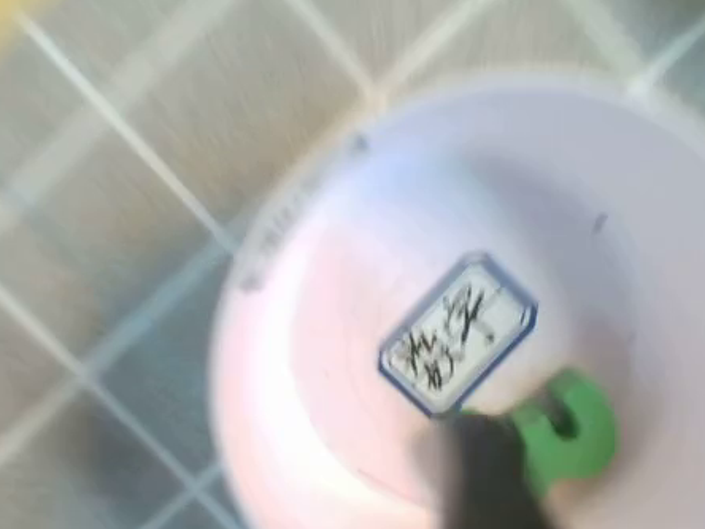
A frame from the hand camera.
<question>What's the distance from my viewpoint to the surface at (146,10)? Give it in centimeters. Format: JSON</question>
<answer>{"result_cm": 22.8}</answer>
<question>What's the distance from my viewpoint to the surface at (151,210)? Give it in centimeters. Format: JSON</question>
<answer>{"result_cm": 23.5}</answer>
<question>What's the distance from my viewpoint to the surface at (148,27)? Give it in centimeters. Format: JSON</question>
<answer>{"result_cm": 22.9}</answer>
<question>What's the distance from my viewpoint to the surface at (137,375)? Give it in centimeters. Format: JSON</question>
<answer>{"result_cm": 23.7}</answer>
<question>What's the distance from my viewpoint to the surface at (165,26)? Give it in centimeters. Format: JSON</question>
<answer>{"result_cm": 22.9}</answer>
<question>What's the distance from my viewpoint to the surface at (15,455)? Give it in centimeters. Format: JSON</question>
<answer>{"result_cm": 23.8}</answer>
